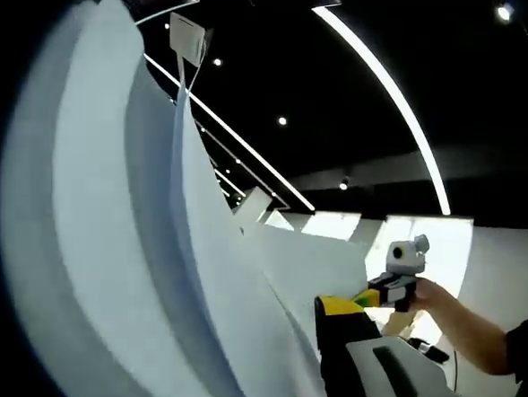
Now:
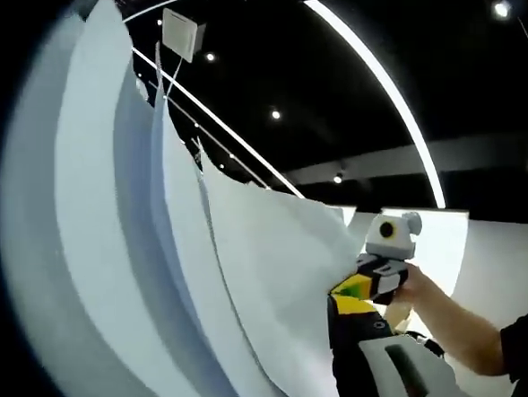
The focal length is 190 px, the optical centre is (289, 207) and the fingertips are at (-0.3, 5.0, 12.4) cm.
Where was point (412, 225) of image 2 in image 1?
[420, 245]
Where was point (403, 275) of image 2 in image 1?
[410, 287]
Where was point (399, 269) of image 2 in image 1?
[406, 282]
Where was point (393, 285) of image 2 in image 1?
[400, 295]
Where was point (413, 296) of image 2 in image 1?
[423, 304]
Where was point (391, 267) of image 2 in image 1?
[399, 281]
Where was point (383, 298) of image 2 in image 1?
[401, 307]
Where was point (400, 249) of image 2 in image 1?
[409, 266]
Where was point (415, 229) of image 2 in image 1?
[422, 248]
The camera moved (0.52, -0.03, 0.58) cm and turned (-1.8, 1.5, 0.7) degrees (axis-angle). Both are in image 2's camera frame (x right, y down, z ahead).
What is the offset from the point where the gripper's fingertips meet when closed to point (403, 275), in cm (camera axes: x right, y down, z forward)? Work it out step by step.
Same point in image 1: (410, 287)
Lens distortion: too large to triangulate
Depth by eye ≈ 21.2 cm
Right of the camera ≈ 15.6 cm
Down from the camera ≈ 9.2 cm
Offset = (right, down, depth) − fingertips = (15.6, 9.2, 21.2) − (-0.3, 5.0, 12.4) = (15.9, 4.2, 8.8) cm
Is that point where the fingertips would close? no
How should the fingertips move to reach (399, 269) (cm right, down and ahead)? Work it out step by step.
Same point in image 1: (406, 282)
Lens distortion: too large to triangulate
Depth by eye ≈ 21.5 cm
Right of the camera ≈ 14.8 cm
Down from the camera ≈ 8.3 cm
Offset = (right, down, depth) − fingertips = (14.8, 8.3, 21.5) − (-0.3, 5.0, 12.4) = (15.1, 3.3, 9.1) cm
Is that point where the fingertips would close? no
